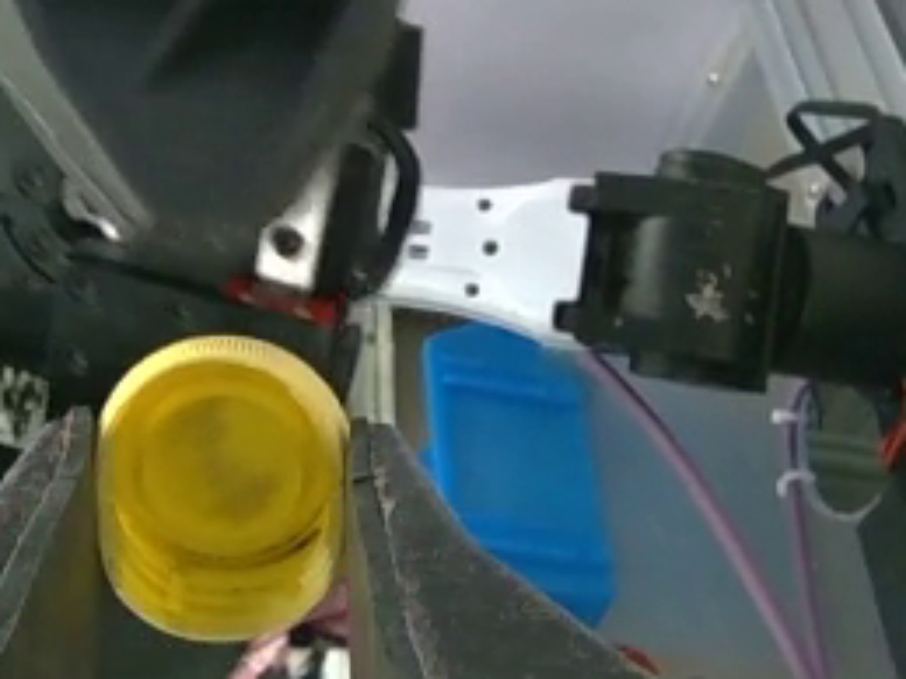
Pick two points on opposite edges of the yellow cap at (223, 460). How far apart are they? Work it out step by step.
Actual span ≈ 3.2 cm
Opposite edges: (223, 337), (223, 638)
Apparent span = 638 - 337 = 301 px
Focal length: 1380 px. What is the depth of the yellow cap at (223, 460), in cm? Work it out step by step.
Depth = focal length * actual span / apparent span = 1380 * 3.2 / 301 = 14.7 cm
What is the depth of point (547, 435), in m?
0.930
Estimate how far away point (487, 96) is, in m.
0.862
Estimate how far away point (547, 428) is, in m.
0.936
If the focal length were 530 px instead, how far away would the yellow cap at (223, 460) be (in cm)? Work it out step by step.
Depth = focal length * actual span / apparent span = 530 * 3.2 / 301 = 5.6 cm
